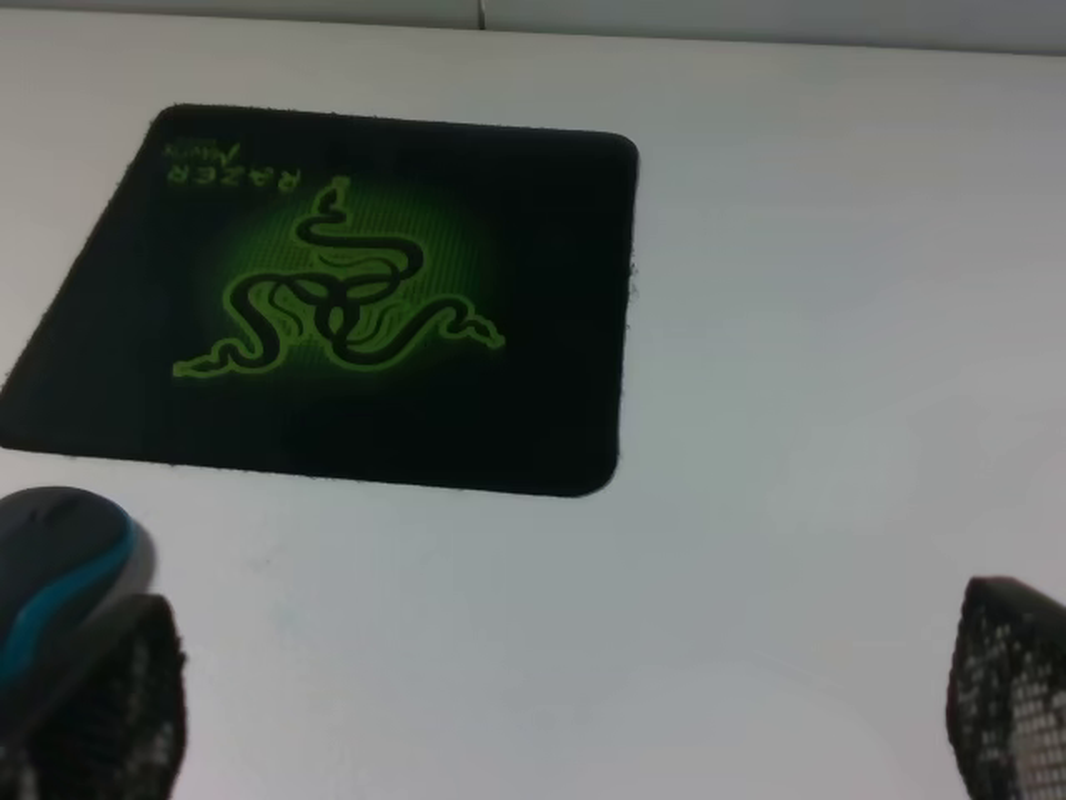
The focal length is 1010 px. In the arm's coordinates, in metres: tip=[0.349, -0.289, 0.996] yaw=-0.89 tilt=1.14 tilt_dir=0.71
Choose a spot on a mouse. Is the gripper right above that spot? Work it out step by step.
Mouse: at (69, 540)
Going straight down, the gripper lands: below the image
Gap right in the image ≈ -0.182 m
Gap up in the image ≈ 0.165 m
Image right, in the arm's axes = (cos(yaw), sin(yaw)) = (cos(-0.89), sin(-0.89)) = (0.629, -0.777)
Image up, in the arm's axes = (-sin(yaw), cos(yaw)) = (0.777, 0.629)
Move = gap right × image right + gap up × image up = -0.182 × (0.629, -0.777) + 0.165 × (0.777, 0.629) = (0.014, 0.245) m
Target = tip + move = (0.349, -0.289) + (0.014, 0.245) = (0.363, -0.044) m
Length of the move = √(0.014² + 0.245²) = 0.245 m
Lined up (within 0.02 m)? 0.245 ≥ 0.02, so no
